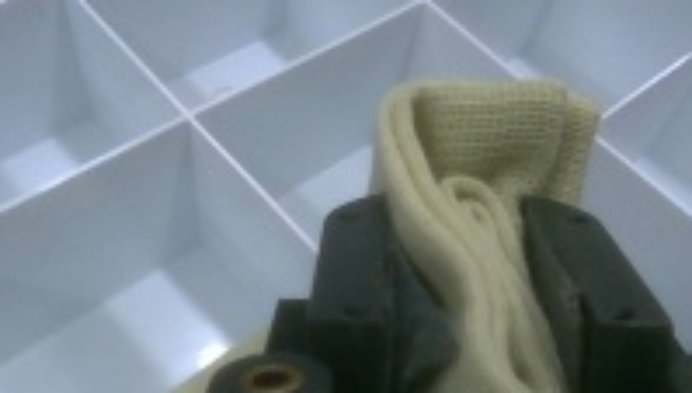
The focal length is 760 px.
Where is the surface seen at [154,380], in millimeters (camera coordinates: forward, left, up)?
(199, 49, -48)

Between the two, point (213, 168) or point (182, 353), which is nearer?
point (213, 168)

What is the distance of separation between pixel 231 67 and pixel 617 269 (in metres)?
0.205

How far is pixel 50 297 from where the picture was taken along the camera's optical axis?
192 mm

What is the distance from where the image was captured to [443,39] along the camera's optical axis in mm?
216

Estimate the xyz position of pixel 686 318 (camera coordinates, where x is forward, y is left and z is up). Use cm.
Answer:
(18.9, -8.8, -3.1)

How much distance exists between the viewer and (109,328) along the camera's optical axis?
0.676ft

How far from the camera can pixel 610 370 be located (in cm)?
7.2

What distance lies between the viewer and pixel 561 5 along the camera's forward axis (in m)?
0.266

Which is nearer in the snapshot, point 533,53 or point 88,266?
point 88,266

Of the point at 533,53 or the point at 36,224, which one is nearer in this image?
the point at 36,224

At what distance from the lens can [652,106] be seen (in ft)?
0.717

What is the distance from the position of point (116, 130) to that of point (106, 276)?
50 mm

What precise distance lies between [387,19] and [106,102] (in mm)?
86

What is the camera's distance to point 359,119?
0.236 m

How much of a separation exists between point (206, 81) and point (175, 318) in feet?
0.294

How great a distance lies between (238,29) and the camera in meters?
0.264
